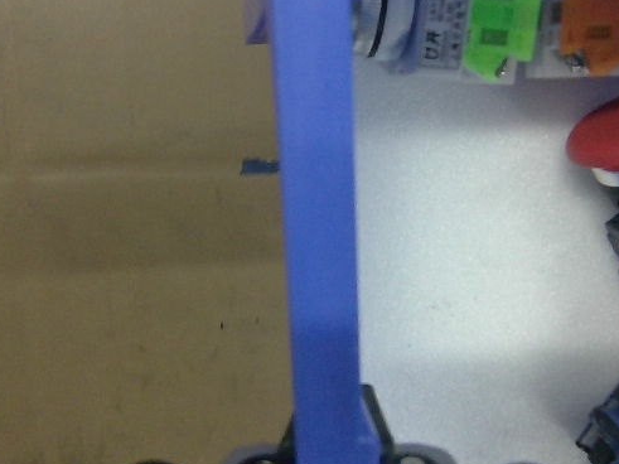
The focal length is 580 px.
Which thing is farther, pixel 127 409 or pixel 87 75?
pixel 127 409

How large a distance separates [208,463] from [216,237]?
15.9 cm

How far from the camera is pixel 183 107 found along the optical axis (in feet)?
1.161

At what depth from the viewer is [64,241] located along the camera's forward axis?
1.212ft

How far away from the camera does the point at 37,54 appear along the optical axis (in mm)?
336

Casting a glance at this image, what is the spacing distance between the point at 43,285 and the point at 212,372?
125 millimetres

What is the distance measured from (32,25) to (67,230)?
0.410 feet

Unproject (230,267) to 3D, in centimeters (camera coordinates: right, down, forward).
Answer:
(-5.2, 2.4, 38.4)

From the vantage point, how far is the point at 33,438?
0.391 m

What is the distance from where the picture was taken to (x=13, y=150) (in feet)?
1.148

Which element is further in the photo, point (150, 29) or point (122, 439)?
point (122, 439)

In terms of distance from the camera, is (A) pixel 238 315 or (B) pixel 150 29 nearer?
(B) pixel 150 29

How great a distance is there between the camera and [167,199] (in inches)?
14.53

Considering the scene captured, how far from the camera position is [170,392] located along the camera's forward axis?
397 millimetres

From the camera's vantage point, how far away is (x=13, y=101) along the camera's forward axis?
1.122 ft

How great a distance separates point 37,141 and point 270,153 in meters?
0.143

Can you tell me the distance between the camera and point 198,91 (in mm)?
352

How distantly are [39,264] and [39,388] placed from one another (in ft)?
0.288

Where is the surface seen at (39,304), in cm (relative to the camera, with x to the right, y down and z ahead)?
(-17.7, 4.7, 37.9)

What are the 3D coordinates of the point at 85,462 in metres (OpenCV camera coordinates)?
(-0.153, 0.156, 0.398)

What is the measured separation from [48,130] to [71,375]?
165 millimetres
